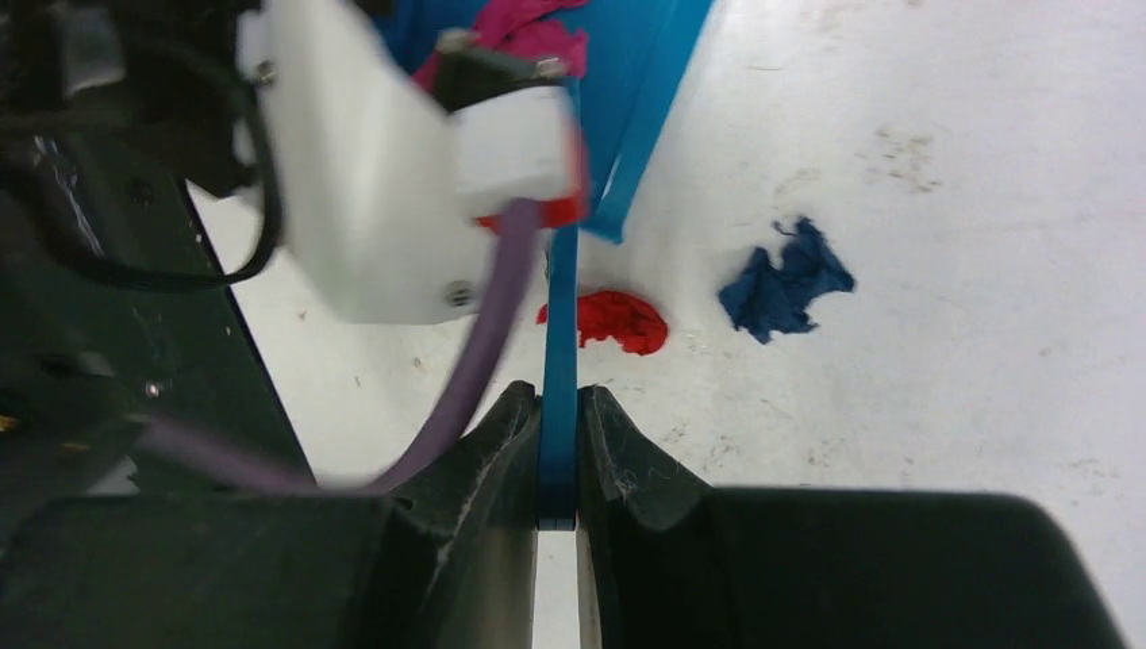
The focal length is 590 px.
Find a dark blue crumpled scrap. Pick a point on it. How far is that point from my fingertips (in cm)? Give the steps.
Where the fingertips would meet: at (556, 395), depth: about 14.9 cm
Dark blue crumpled scrap: at (787, 281), depth: about 27.4 cm
Ahead = object depth - fingertip depth = 27.4 - 14.9 = 12.5 cm
Right of the fingertips: about 10.5 cm
Down from the fingertips: about -3.8 cm
Straight-line distance = sqrt(ahead^2 + right^2 + down^2) = sqrt(12.5^2 + 10.5^2 + (-3.8)^2) = 16.8 cm
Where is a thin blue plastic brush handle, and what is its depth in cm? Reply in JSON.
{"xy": [557, 338], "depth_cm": 13.8}
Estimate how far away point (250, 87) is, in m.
0.123
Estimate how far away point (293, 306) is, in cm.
33.1
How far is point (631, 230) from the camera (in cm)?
28.6
